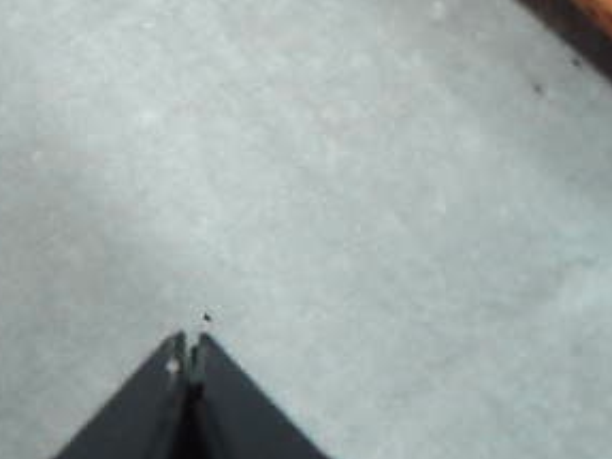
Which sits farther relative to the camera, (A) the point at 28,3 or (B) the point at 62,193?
(A) the point at 28,3

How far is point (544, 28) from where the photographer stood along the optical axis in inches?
19.20

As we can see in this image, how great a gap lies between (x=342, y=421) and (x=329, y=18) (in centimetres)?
20.3

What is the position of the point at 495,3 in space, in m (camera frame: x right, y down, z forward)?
(0.094, -0.113, 0.494)

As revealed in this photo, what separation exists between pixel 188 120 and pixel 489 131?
0.14 metres

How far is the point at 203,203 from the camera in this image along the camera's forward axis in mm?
441

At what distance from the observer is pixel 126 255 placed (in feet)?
1.40

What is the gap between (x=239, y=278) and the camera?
42.6cm

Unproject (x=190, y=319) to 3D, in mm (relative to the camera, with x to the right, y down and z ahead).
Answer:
(-49, 39, 416)

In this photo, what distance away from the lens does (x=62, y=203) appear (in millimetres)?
437

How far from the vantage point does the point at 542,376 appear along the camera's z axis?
1.360 ft

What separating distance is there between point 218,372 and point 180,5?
15.65 inches

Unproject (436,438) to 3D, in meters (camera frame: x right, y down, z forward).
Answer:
(0.051, 0.083, 0.401)

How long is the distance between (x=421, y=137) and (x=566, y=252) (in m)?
0.08

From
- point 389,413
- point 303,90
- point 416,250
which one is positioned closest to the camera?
point 389,413

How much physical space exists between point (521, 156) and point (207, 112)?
0.480 ft

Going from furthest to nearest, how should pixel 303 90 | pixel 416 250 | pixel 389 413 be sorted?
1. pixel 303 90
2. pixel 416 250
3. pixel 389 413

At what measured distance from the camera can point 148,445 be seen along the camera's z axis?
0.10 meters

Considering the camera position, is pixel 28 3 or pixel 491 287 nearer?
pixel 491 287

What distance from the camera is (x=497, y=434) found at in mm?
404

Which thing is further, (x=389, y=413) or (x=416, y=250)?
(x=416, y=250)

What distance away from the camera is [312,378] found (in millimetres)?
408

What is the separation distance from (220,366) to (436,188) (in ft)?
1.11
